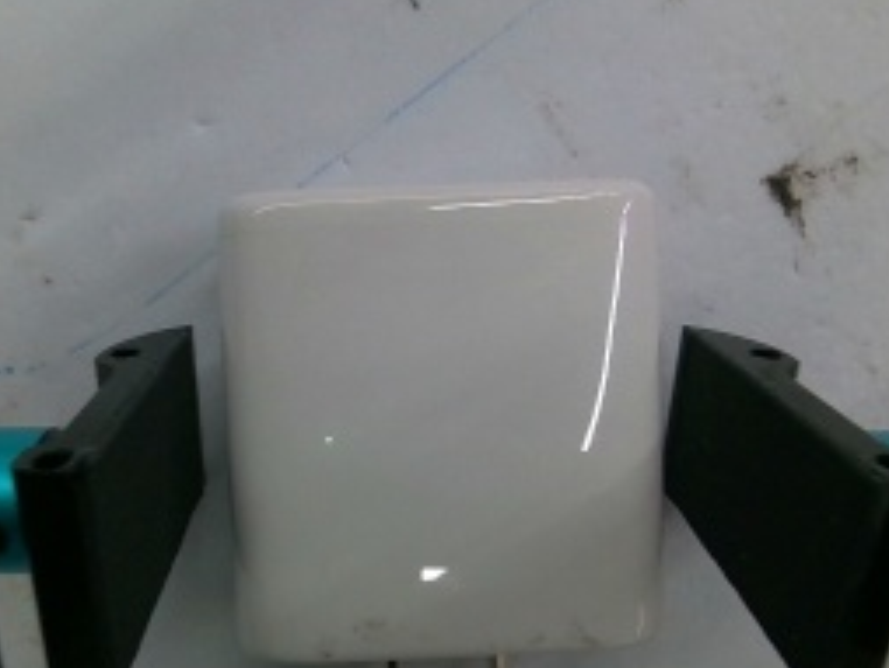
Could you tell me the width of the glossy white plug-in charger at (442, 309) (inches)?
About 1.7 in.
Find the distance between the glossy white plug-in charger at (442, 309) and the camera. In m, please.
Close to 0.077 m.
